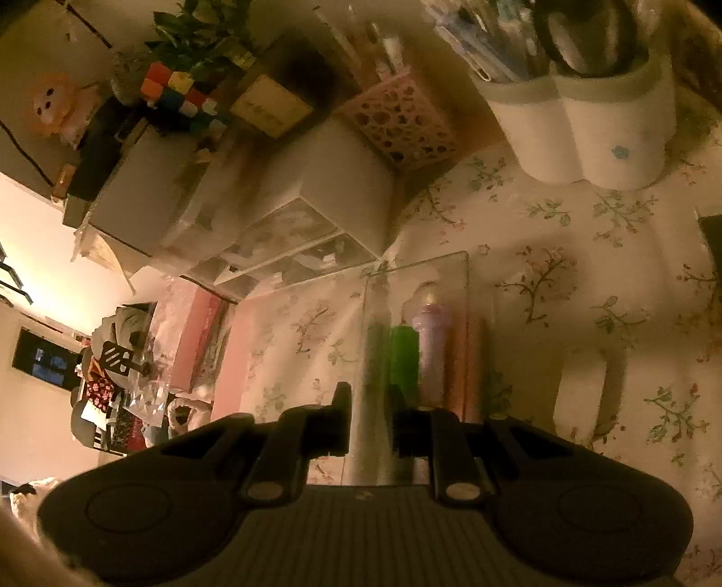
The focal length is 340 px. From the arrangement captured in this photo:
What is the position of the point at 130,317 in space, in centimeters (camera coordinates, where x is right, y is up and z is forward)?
(-67.1, -1.1, 79.9)

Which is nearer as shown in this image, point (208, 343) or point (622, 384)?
point (622, 384)

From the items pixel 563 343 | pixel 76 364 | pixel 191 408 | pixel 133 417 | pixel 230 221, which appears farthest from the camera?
pixel 76 364

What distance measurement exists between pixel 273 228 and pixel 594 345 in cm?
23.6

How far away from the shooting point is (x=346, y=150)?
255mm

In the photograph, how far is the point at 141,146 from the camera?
0.745 ft

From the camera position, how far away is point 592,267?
16.6 cm

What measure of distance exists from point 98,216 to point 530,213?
329 millimetres

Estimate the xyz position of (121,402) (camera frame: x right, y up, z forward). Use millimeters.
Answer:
(-1116, -409, 1211)

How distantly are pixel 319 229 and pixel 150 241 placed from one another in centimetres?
14.7

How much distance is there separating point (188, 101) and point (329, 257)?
0.662 ft

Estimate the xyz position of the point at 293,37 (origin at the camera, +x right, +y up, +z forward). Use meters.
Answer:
(-0.063, 0.243, 0.217)

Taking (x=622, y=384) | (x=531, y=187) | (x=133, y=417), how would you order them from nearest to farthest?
(x=622, y=384), (x=531, y=187), (x=133, y=417)

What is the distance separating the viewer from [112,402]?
4.184ft

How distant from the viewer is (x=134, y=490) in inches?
1.88

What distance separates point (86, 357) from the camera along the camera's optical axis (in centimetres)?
210.3

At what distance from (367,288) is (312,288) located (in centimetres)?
7.1

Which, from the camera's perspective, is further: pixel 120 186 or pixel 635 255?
pixel 120 186

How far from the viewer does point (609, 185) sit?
0.532 ft

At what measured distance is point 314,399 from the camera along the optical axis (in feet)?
0.877

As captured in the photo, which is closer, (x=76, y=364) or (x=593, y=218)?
(x=593, y=218)

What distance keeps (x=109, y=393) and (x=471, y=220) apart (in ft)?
8.916

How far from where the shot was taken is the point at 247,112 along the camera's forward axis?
23.2 cm
